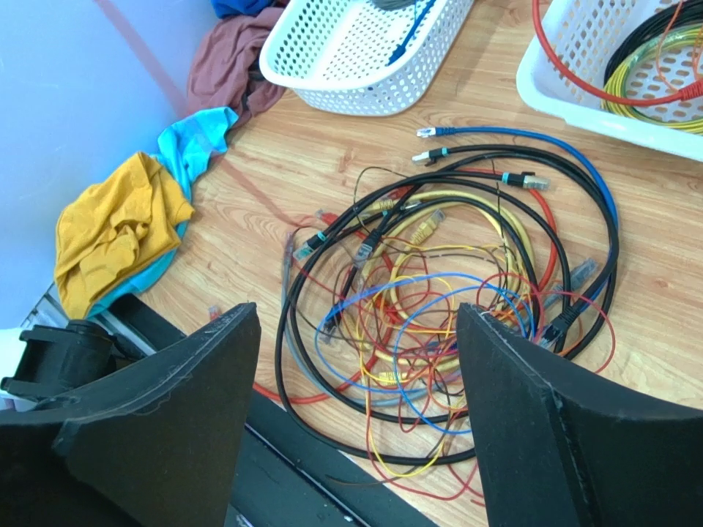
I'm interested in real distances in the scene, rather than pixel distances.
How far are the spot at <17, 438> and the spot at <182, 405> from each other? about 42 mm
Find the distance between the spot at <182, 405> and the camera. about 88 mm
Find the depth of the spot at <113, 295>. about 640 mm
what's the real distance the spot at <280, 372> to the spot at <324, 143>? about 307 mm
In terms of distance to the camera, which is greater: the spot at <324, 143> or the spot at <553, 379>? the spot at <324, 143>
